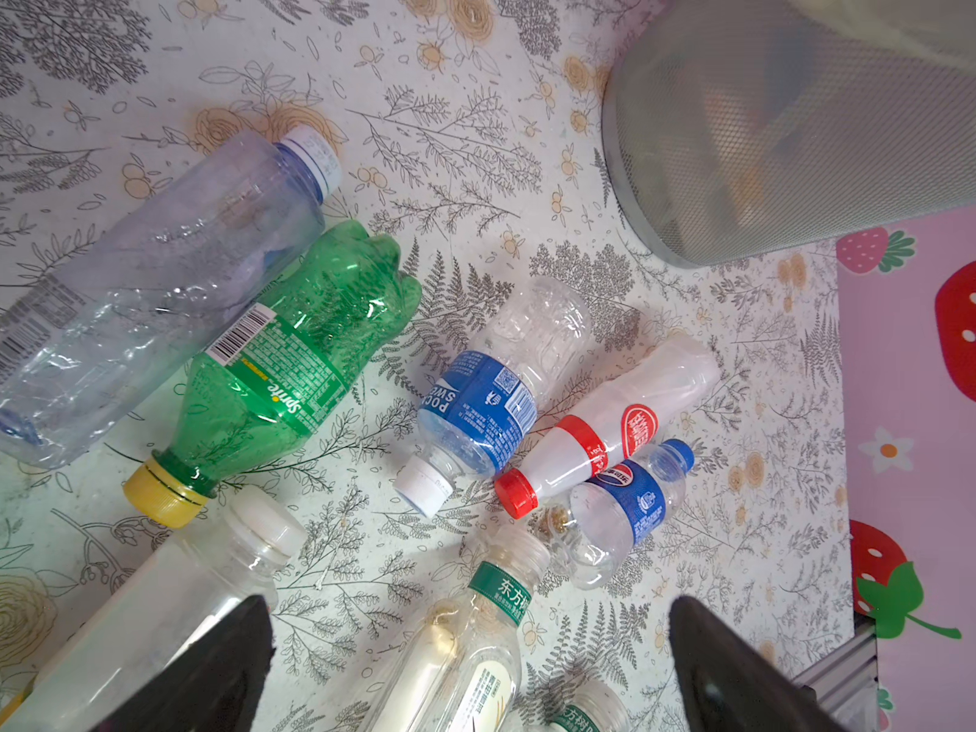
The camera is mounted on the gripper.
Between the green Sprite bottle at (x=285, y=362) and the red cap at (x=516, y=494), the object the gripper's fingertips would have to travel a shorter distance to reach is the green Sprite bottle.
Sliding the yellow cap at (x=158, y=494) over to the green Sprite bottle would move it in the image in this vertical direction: up.
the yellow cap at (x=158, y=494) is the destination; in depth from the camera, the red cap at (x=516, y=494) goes closer
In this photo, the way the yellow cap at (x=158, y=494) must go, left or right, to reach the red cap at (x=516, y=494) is right.
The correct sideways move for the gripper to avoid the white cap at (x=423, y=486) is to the right.
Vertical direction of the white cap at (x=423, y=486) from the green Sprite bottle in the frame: down
